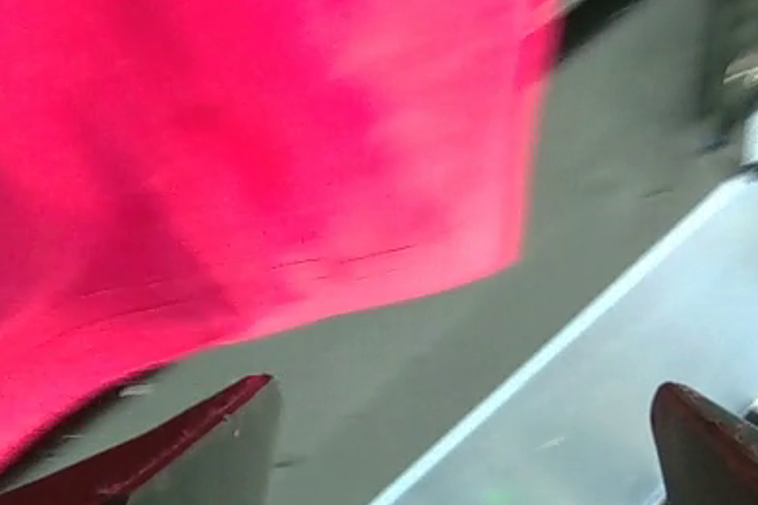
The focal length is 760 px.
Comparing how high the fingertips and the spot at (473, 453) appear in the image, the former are higher.
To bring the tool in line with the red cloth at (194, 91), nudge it left.
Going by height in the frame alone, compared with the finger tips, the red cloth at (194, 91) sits higher.
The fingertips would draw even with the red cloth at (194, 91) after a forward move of 28 mm.
